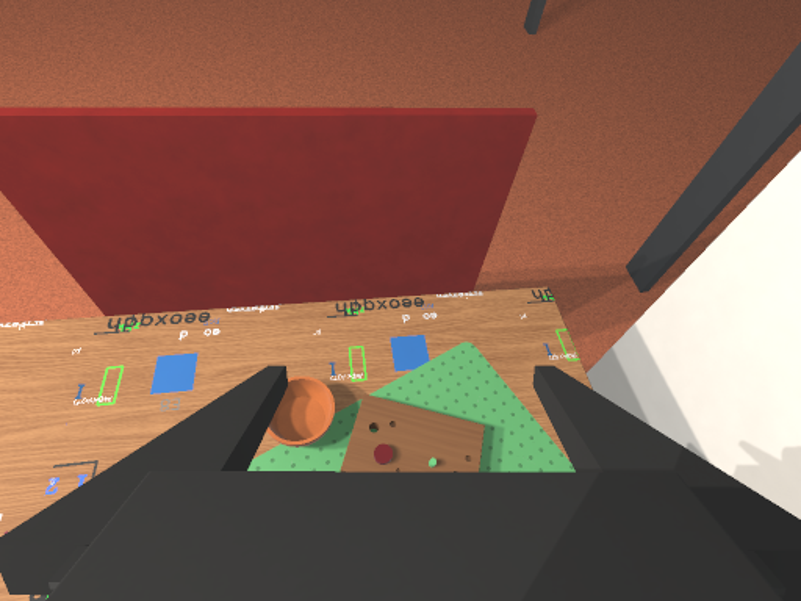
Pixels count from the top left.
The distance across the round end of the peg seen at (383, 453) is 2.0cm.
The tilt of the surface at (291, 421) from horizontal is 0°.
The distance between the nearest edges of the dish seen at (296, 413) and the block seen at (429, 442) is 2.4cm.
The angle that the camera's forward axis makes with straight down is 36°.
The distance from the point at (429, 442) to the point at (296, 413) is 15.2cm.
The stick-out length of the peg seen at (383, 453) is 0.7cm.
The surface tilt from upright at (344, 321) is 90°.
